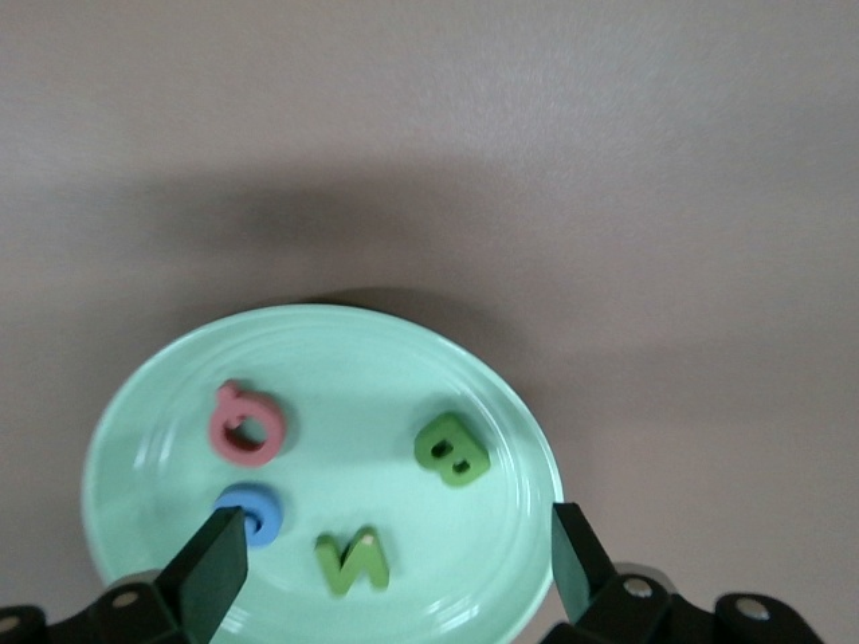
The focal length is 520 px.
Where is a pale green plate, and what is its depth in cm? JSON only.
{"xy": [320, 463], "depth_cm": 23.3}
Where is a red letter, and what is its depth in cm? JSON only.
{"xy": [246, 423], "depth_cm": 22.5}
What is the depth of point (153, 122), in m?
0.19
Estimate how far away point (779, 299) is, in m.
0.21
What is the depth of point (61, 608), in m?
0.26
